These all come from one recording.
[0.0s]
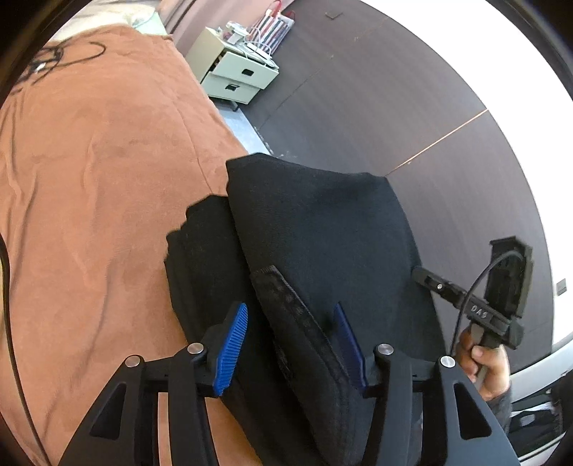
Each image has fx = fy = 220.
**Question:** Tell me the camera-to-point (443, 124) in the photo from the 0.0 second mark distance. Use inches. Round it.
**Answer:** About 26 in.

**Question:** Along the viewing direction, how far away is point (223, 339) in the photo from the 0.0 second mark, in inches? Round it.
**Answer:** About 3 in.

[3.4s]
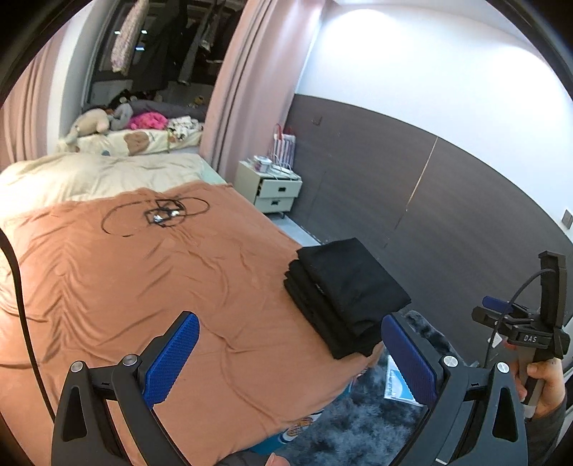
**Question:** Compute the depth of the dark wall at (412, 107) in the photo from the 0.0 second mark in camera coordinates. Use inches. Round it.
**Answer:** About 28 in.

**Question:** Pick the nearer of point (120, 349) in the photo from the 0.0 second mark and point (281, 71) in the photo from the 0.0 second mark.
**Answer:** Point (120, 349) in the photo from the 0.0 second mark.

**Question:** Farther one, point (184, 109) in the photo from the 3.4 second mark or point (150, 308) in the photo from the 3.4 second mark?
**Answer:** Point (184, 109) in the photo from the 3.4 second mark.

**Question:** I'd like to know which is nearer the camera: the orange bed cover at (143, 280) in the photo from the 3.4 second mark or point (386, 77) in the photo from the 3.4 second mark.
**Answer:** The orange bed cover at (143, 280) in the photo from the 3.4 second mark.

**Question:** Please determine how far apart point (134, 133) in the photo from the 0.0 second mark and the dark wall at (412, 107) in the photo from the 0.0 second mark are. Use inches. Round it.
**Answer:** About 40 in.

